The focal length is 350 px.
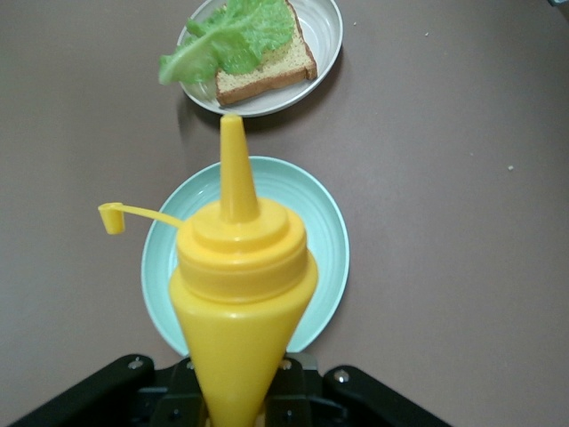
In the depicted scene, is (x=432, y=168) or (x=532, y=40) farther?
(x=532, y=40)

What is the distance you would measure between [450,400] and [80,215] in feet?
1.37

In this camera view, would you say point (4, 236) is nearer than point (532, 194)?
No

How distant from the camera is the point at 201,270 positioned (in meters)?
0.09

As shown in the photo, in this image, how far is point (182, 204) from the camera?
357 mm

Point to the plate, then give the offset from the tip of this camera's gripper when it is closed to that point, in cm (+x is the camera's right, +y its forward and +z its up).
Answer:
(325, 36), offset (5.5, 22.2, 26.1)

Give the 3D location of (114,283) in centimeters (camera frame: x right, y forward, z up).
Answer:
(-18.3, 36.2, -7.2)

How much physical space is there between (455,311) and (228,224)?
26.6 centimetres

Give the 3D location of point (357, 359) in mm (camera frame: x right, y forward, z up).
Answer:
(61, 294, -124)

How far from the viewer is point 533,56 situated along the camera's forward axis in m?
0.35

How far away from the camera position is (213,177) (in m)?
0.35

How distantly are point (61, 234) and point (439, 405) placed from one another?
0.42m

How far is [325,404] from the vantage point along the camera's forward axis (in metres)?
0.11

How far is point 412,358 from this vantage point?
28.6 cm

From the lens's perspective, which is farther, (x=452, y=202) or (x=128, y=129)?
(x=128, y=129)

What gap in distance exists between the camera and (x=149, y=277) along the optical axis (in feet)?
1.08

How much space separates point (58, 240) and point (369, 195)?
352mm

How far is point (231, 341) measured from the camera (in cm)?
9.0
